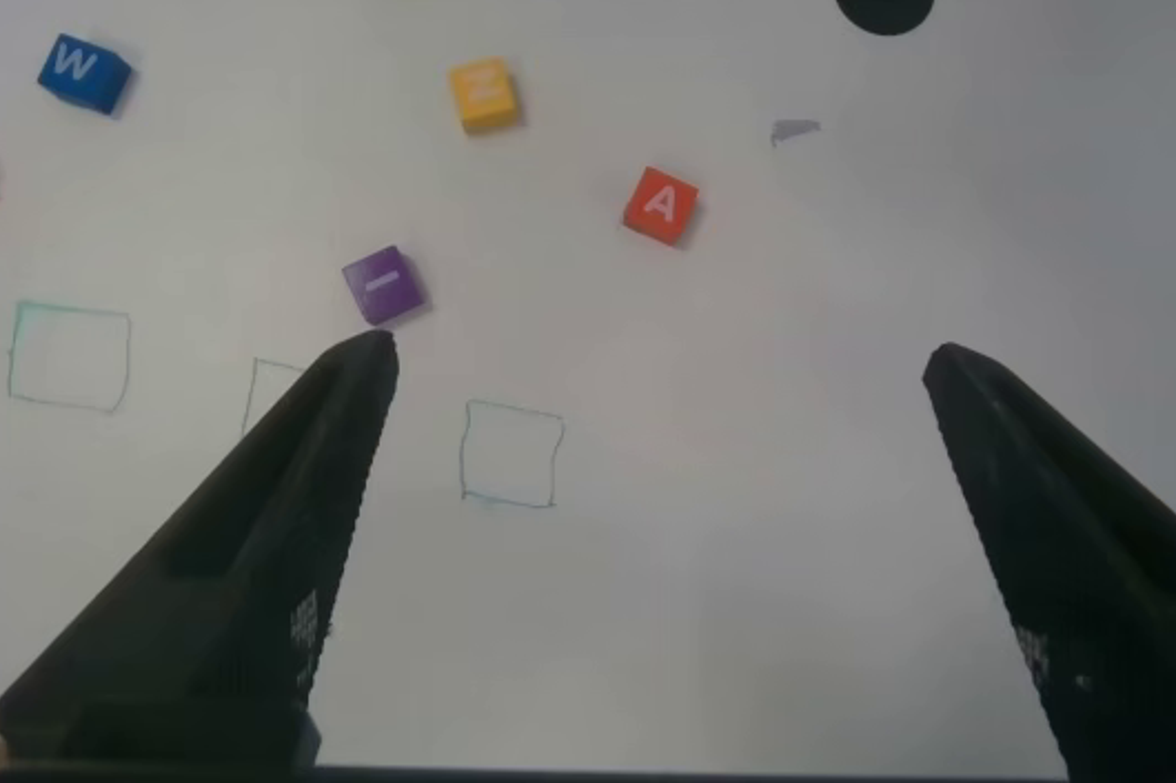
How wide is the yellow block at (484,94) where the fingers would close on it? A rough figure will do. Around 3 cm, I'd say.
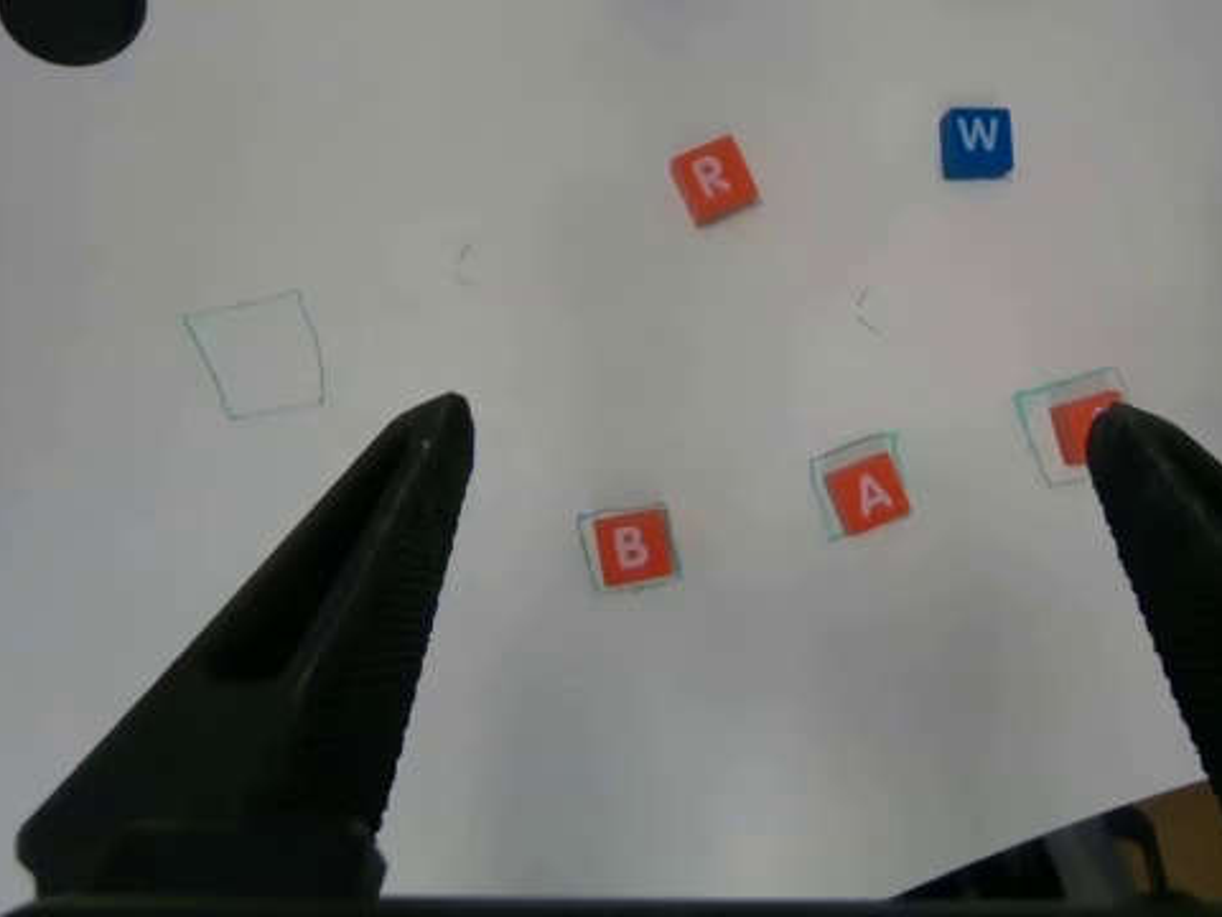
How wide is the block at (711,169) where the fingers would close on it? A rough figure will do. Around 3 cm, I'd say.
